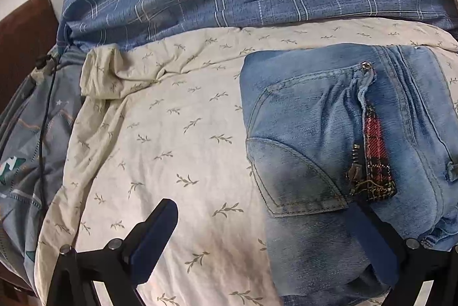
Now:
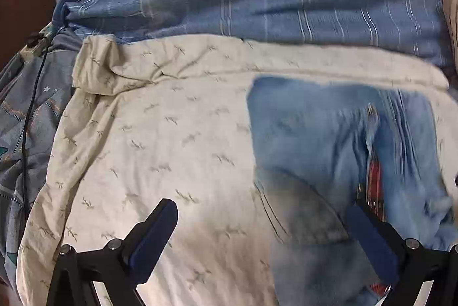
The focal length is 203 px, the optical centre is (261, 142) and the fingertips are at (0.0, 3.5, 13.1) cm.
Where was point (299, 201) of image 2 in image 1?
[287, 168]
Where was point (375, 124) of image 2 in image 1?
[369, 78]
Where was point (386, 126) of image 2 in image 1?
[386, 82]
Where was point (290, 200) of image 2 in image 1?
[278, 167]
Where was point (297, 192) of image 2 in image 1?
[285, 158]
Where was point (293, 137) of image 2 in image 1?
[280, 103]
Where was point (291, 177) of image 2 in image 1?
[278, 143]
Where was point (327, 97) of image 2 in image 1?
[317, 59]
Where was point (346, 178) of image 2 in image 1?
[339, 136]
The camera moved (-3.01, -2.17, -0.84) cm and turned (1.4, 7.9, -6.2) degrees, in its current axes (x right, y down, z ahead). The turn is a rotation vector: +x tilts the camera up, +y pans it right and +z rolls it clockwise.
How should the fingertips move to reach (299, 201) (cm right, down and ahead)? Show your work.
Same point in image 1: (287, 168)
Lens distortion: small
With the camera's turn undone = (287, 168) rotated by (-1.4, -7.9, 6.2) degrees = (256, 174)
Shift in x = 256 - 299 = -43 px
Pixels from centre = 256 - 261 = -5 px
Depth = (focal length · move right - pixels from centre · move ahead) / shift = (203 · (-3.01) - (-5) · (-0.84)) / (-43) = (-611.03 - 4.2) / (-43) = -615.23 / (-43) = 14.3 cm
Right of the camera ≈ 2.8 cm
Down from the camera ≈ 4.4 cm
Offset = (right, down, depth) - fingertips = (2.8, 4.4, 14.3) - (0.0, 3.5, 13.1) = (2.8, 0.9, 1.2) cm
Between the fingers? maybe
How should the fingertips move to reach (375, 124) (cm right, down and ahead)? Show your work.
Same point in image 1: (369, 78)
Lens distortion: significant, but it mostly cancels in the depth
With the camera's turn undone = (369, 78) rotated by (-1.4, -7.9, 6.2) degrees = (340, 97)
Shift in x = 340 - 375 = -35 px
Pixels from centre = 340 - 261 = 79 px
Depth = (focal length · move right - pixels from centre · move ahead) / shift = (203 · (-3.01) - 79 · (-0.84)) / (-35) = (-611.03 - (-66.36)) / (-35) = -544.67 / (-35) = 15.6 cm
Right of the camera ≈ 9.9 cm
Down from the camera ≈ -1.6 cm
Offset = (right, down, depth) - fingertips = (9.9, -1.6, 15.6) - (0.0, 3.5, 13.1) = (9.9, -5.1, 2.5) cm
Between the fingers? no
